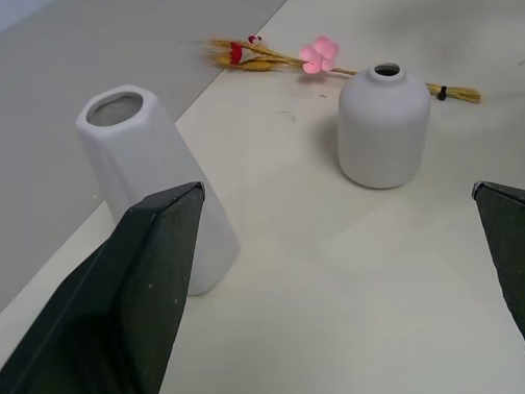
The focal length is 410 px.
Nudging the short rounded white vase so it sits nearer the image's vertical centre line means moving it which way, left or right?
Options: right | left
left
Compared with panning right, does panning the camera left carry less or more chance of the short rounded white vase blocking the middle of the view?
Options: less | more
less
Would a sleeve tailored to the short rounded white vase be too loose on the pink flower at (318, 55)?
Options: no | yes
yes
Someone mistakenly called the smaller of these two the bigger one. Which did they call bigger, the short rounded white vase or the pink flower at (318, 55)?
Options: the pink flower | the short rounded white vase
the pink flower
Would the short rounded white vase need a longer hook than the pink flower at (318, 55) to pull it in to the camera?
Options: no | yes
no
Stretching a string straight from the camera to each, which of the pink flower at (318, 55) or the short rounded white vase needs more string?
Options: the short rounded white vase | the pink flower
the pink flower
